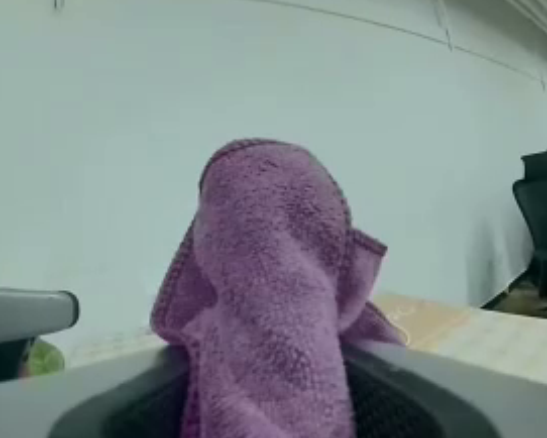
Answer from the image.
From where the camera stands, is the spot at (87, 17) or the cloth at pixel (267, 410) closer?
The cloth at pixel (267, 410)

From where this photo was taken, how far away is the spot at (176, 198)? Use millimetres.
1153 mm

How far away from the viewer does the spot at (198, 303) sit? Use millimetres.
99 mm

